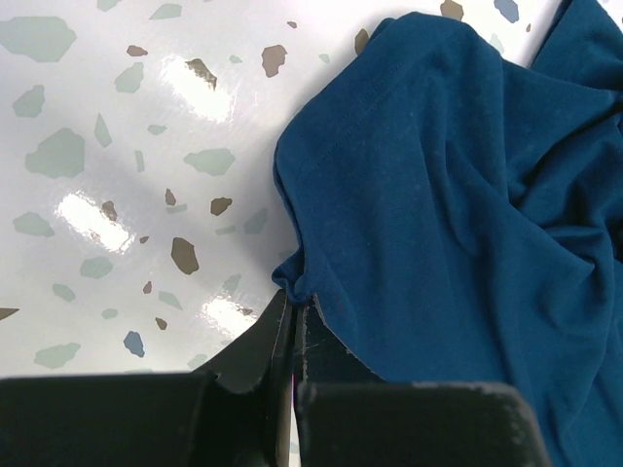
In this picture, how far from the camera is point (236, 183)? -> 20.3 centimeters.
What is the depth value of point (384, 369)? -> 23.3 centimeters.
What's the z-distance of point (602, 331) from the camera? -> 24.2 centimeters.
